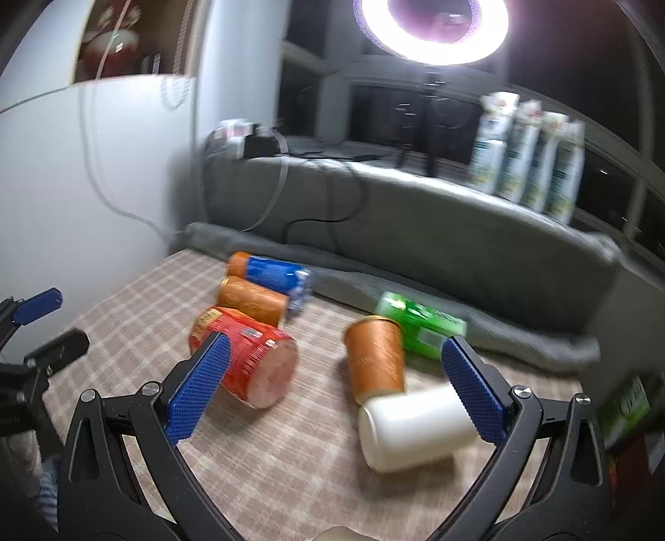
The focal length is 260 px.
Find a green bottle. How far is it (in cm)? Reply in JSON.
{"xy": [420, 328], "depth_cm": 29.0}
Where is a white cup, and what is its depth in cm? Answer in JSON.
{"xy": [415, 426], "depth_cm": 16.1}
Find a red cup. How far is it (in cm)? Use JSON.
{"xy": [245, 357], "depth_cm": 19.5}
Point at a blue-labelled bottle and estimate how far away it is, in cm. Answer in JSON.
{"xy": [270, 273], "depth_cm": 35.4}
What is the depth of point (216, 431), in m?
0.19
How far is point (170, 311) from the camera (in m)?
0.33
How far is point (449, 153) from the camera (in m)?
0.97
